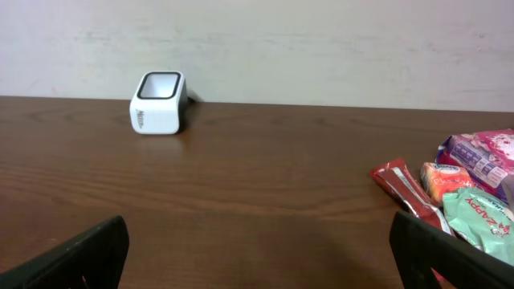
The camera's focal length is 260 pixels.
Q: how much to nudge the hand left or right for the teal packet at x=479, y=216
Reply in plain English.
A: Around 229 mm to the right.
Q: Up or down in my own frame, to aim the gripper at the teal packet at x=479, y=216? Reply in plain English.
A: Shift down.
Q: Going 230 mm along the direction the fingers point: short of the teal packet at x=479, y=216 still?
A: nope
